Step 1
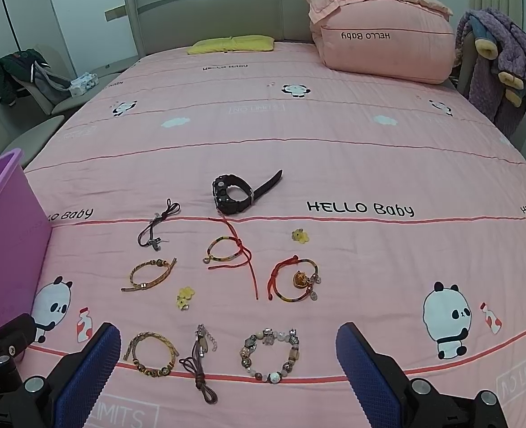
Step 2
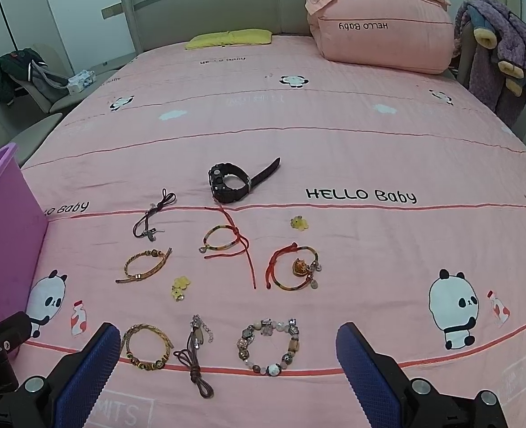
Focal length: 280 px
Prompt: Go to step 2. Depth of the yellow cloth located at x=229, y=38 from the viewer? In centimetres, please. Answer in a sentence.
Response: The estimated depth of the yellow cloth located at x=229, y=38 from the camera is 130.9 centimetres.

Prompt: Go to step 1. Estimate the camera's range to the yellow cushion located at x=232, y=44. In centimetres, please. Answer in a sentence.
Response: The camera's distance to the yellow cushion located at x=232, y=44 comes out to 133.6 centimetres.

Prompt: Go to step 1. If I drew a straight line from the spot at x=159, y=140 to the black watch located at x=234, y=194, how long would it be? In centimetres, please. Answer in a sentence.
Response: From the spot at x=159, y=140 to the black watch located at x=234, y=194 it is 30.5 centimetres.

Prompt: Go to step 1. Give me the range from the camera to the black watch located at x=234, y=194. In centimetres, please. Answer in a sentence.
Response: The z-distance from the camera to the black watch located at x=234, y=194 is 47.9 centimetres.

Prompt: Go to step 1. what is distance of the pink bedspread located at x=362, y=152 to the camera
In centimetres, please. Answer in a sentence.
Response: The estimated depth of the pink bedspread located at x=362, y=152 from the camera is 57.6 centimetres.

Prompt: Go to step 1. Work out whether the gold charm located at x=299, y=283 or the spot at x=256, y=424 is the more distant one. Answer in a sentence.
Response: Seen from the camera, of the gold charm located at x=299, y=283 and the spot at x=256, y=424 the further one is the gold charm located at x=299, y=283.

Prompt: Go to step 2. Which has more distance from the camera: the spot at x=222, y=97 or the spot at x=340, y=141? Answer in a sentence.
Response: Of the spot at x=340, y=141 and the spot at x=222, y=97, the one with the larger depth is the spot at x=222, y=97.

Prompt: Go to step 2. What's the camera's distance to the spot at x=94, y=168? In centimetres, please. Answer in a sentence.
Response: The camera's distance to the spot at x=94, y=168 comes out to 54.3 centimetres.

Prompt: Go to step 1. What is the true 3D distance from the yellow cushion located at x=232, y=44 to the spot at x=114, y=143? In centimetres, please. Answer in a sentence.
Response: The yellow cushion located at x=232, y=44 and the spot at x=114, y=143 are 105.1 centimetres apart.

